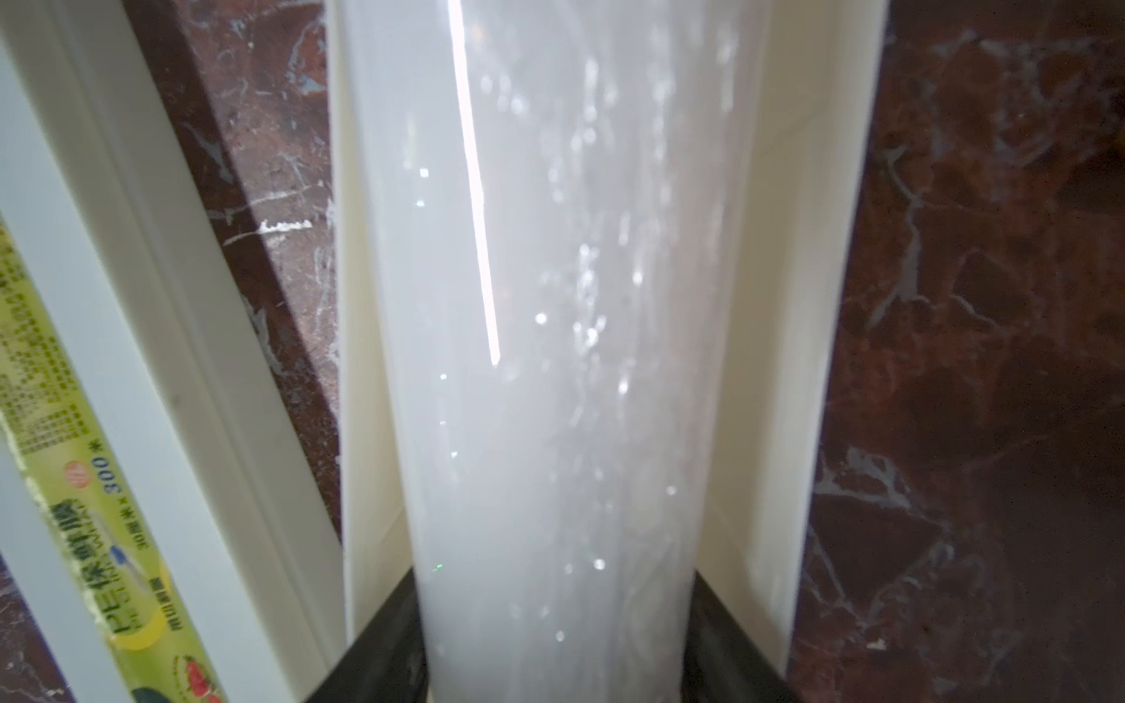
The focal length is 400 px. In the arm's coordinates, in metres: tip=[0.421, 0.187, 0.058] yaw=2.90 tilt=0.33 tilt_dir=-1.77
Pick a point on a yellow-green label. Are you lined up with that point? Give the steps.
Yellow-green label: pixel (130, 611)
Where the gripper would land: (554, 486)
Offset right in the picture ~ -0.128 m
Offset up in the picture ~ -0.026 m
Picture right, in the arm's axes = (cos(yaw), sin(yaw)) = (cos(2.90), sin(2.90)) = (-0.971, 0.239)
Picture up, in the arm's axes = (-sin(yaw), cos(yaw)) = (-0.239, -0.971)
Move = offset right * picture right + offset up * picture up = -0.128 * (-0.971, 0.239) + (-0.026) * (-0.239, -0.971) = (0.131, -0.005) m
Goal = tip + move = (0.421, 0.187) + (0.131, -0.005) = (0.552, 0.182) m
Distance to move = sqrt(0.131**2 + (-0.005)**2) = 0.131 m
Lined up (within 0.02 m)? 0.131 >= 0.02, so no
